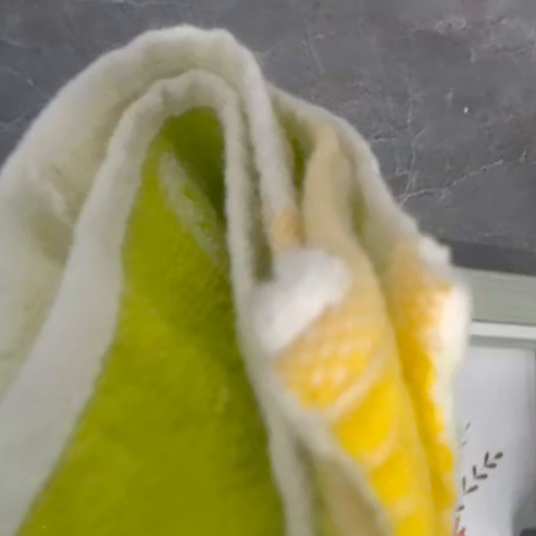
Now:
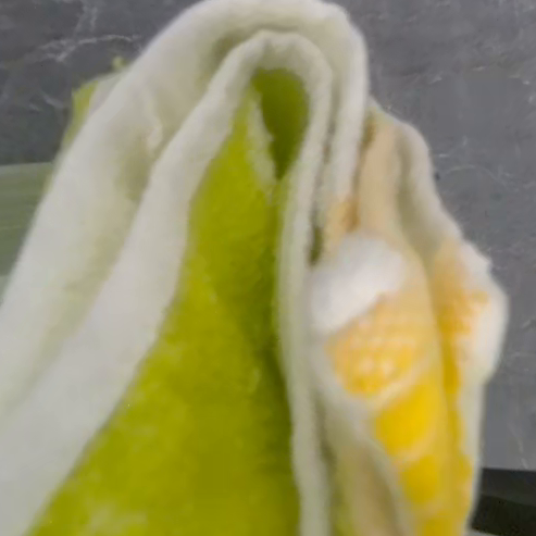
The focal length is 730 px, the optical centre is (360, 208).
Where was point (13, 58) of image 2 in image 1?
hidden
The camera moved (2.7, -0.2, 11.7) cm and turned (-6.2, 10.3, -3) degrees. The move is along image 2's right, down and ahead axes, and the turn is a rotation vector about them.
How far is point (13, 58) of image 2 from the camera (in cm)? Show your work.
Same point in image 1: hidden, so can't triangulate
Depth ≈ 14.1 cm
